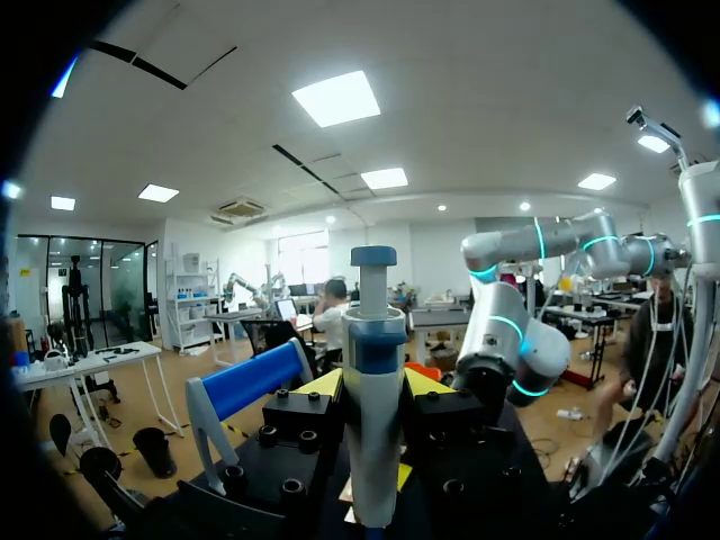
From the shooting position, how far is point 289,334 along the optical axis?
4.630 ft

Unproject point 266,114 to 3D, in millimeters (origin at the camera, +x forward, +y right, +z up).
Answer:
(1566, -924, 1470)

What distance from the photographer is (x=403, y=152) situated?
255.8 centimetres

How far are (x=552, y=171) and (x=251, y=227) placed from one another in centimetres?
596.4

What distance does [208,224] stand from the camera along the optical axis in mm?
4293

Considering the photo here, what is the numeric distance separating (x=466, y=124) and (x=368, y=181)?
1.731 meters

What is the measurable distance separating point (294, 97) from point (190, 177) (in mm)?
1918

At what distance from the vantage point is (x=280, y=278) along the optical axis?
11.922 feet

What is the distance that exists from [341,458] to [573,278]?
4.821m

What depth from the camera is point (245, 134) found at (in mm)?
1786

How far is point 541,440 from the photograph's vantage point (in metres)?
1.062

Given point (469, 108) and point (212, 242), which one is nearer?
point (469, 108)

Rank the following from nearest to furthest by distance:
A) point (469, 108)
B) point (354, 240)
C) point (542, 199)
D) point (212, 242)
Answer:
point (469, 108)
point (542, 199)
point (212, 242)
point (354, 240)

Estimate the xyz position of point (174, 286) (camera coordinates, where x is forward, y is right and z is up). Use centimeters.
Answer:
(316.5, -346.3, -8.4)

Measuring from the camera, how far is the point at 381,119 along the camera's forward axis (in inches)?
74.68

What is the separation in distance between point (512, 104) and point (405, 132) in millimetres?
1152

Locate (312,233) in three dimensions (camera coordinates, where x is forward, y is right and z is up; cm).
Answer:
(580.4, -148.6, 120.8)

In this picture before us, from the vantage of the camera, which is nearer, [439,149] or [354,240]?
[439,149]

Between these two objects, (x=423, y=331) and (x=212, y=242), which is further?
(x=212, y=242)

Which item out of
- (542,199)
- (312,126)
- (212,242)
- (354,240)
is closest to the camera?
(312,126)

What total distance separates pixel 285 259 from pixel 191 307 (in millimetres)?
2809

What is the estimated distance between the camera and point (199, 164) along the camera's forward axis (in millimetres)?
2047

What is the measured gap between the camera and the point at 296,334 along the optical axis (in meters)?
1.421
